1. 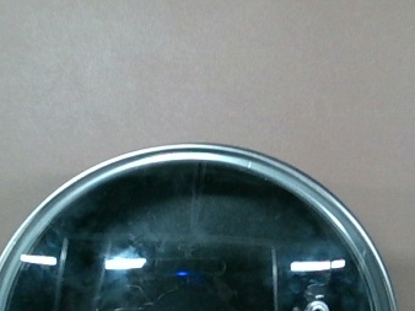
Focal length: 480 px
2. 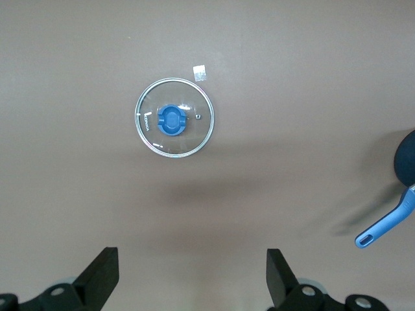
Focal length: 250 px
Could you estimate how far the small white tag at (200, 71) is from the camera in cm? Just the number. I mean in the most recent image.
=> 52.3
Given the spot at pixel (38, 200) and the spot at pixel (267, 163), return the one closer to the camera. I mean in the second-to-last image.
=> spot at pixel (267, 163)
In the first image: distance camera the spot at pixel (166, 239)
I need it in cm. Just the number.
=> 19.1
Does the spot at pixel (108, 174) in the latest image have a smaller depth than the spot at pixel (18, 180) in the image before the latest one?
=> no
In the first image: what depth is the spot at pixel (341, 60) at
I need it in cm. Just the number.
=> 27.5
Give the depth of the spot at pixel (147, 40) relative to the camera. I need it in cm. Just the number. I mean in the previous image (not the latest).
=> 27.4
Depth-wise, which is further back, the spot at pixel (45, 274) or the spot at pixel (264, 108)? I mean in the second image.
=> spot at pixel (45, 274)
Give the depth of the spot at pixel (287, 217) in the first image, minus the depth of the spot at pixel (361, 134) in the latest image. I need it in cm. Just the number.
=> -36.4
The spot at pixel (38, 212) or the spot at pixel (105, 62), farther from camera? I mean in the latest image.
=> spot at pixel (38, 212)
